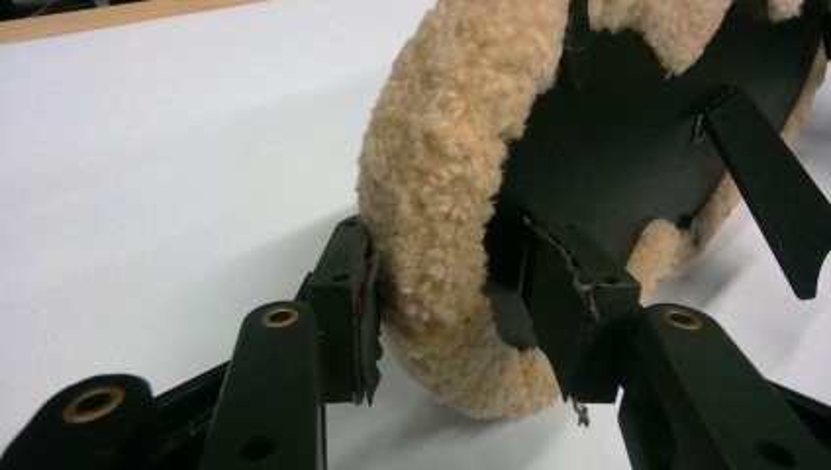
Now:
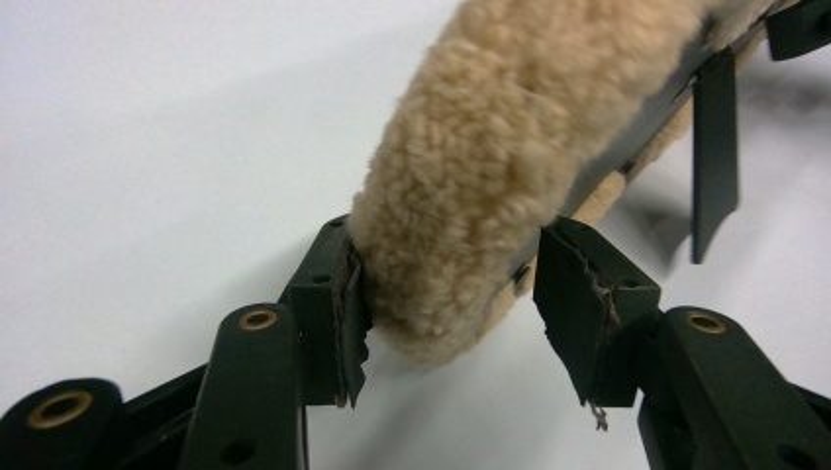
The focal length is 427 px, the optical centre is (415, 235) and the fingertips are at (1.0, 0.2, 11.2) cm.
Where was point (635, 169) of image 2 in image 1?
[703, 229]
